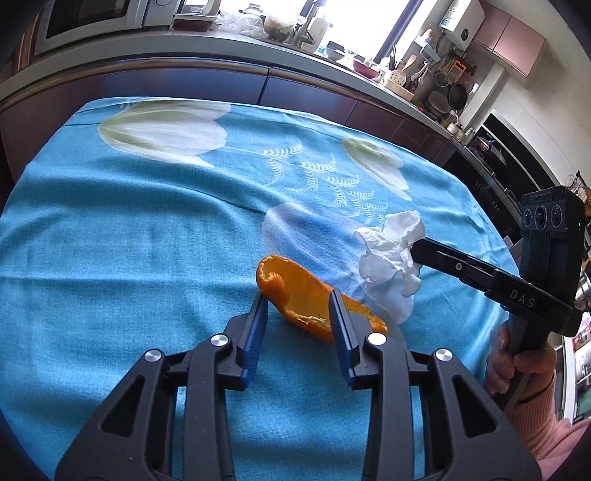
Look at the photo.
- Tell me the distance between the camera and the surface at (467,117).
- 131.4 cm.
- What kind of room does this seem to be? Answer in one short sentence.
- It looks like a kitchen.
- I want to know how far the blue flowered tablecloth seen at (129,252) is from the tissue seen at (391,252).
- 16.2 cm.
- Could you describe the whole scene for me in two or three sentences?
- Black gripper jaws reach over a table covered with a blue cloth, close to a curved orange piece that looks like peel. On the right, a person's hand holds another black gripping device, which has a crumpled white tissue at its tip. Behind the table are a curved counter, cabinets and hanging cookware.
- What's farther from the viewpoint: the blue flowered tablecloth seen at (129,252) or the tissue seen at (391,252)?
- The tissue.
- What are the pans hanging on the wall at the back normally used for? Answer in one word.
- Cooking
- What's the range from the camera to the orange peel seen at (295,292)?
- 11.8 cm.
